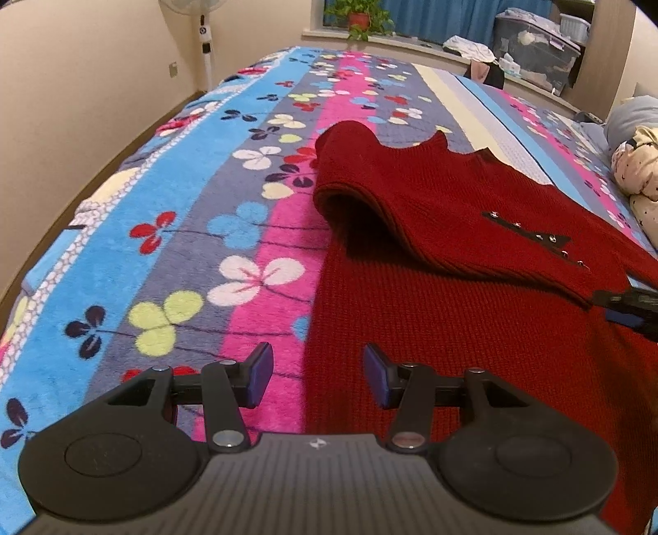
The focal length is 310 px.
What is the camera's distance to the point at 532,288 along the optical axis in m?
0.27

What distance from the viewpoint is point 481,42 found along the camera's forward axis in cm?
163.9

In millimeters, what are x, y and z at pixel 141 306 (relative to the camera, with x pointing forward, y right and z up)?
(235, -157, -28)

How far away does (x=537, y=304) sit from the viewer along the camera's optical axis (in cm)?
25.7

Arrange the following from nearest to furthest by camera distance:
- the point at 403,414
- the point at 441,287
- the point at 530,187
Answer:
the point at 403,414 → the point at 441,287 → the point at 530,187

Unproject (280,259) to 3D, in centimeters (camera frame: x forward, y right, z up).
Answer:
(28.5, -3.7, 1.4)

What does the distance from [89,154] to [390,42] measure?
5.824 ft

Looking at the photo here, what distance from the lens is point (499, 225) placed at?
32.6 cm

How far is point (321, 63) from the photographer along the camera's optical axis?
2.940 feet

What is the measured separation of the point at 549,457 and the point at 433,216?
29.4 centimetres

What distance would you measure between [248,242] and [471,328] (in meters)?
0.22

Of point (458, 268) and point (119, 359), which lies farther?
point (458, 268)

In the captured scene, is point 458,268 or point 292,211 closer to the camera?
point 458,268

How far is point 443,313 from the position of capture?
0.25m

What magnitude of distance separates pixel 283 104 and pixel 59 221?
1.06 meters

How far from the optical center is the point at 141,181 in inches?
13.91

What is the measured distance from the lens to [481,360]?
0.709ft

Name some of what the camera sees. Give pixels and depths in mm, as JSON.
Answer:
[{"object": "striped floral blanket", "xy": [184, 230], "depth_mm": 300}, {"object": "potted plant", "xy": [360, 18], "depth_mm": 1443}, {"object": "standing fan", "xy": [206, 45], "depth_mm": 1353}, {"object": "small dark red knitted sweater", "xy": [473, 296], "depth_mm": 260}]
